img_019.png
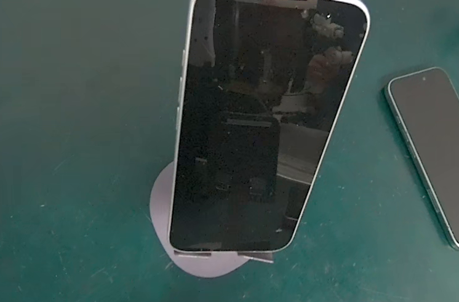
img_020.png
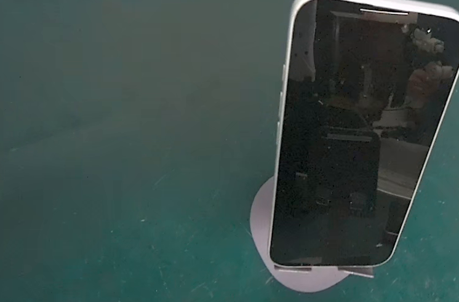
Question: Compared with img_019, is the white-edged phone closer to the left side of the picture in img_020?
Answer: No.

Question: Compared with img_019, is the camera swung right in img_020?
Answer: No.

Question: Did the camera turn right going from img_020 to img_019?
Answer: Yes.

